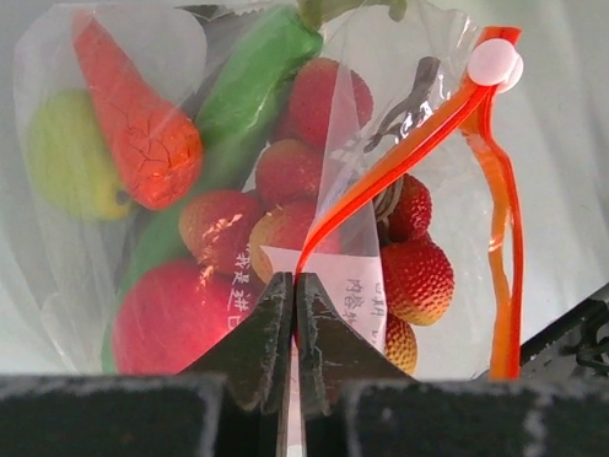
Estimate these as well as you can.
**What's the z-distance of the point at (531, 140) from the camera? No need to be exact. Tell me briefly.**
Somewhere near 46 cm.

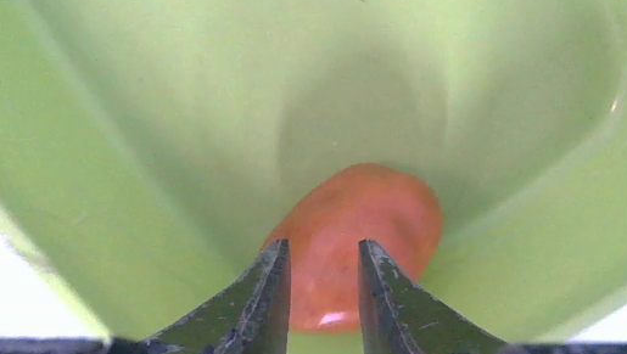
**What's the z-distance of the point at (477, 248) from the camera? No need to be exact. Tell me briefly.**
Somewhere near 26 cm.

